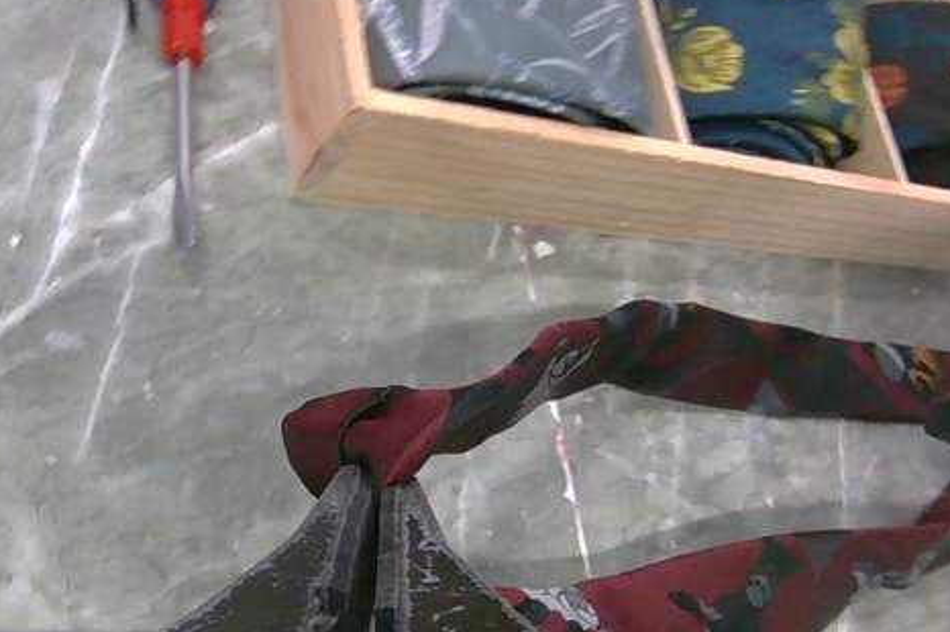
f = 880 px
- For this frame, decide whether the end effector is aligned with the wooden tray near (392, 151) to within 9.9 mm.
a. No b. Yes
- a
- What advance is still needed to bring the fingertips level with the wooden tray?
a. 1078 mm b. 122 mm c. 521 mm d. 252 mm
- b
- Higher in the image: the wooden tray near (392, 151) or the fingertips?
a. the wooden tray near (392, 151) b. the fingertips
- a
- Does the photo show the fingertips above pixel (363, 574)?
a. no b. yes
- b
